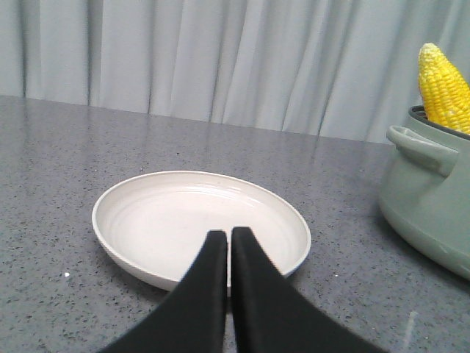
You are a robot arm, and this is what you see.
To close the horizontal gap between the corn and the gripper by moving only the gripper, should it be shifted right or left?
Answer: right
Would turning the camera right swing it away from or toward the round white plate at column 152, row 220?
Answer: away from
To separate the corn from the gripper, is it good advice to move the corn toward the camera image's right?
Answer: yes
